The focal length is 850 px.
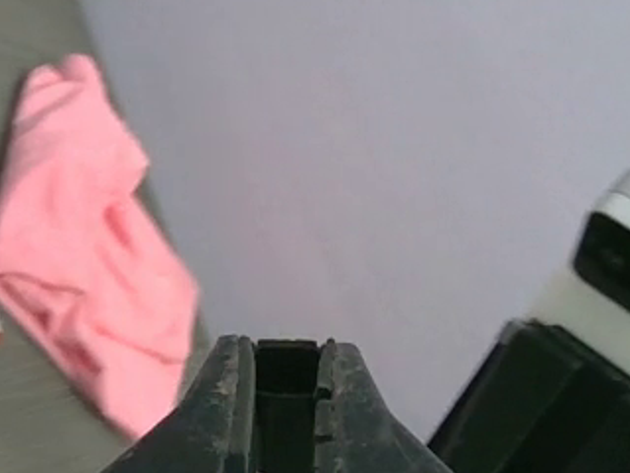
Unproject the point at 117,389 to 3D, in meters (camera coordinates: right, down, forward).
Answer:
(-0.132, 0.102, 0.562)

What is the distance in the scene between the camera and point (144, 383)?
60.5 centimetres

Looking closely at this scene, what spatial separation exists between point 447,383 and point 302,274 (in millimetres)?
163

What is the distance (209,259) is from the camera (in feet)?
2.637

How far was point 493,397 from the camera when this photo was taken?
0.268m

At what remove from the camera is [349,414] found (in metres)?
0.109

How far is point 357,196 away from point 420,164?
0.206 ft

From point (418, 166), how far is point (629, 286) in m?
0.503

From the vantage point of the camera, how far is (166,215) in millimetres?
817

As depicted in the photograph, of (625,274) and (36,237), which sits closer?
(625,274)

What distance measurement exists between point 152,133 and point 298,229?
0.578ft

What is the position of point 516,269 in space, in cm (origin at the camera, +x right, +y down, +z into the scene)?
(17.3, 2.8, 73.5)

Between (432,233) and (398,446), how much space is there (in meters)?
0.665

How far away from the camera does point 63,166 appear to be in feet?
1.898

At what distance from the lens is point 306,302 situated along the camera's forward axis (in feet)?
2.555

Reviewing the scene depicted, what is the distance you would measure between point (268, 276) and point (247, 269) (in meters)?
0.022

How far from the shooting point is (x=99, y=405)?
21.40 inches

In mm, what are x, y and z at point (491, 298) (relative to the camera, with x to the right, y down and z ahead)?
(152, 54, 738)

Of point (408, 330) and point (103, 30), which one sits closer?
point (408, 330)

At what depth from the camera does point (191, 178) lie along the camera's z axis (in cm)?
81.5

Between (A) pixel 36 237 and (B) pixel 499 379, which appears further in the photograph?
(A) pixel 36 237

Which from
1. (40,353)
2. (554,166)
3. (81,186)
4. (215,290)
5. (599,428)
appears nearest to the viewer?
(599,428)

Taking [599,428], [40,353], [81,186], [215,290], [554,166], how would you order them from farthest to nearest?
[215,290] → [554,166] → [81,186] → [40,353] → [599,428]
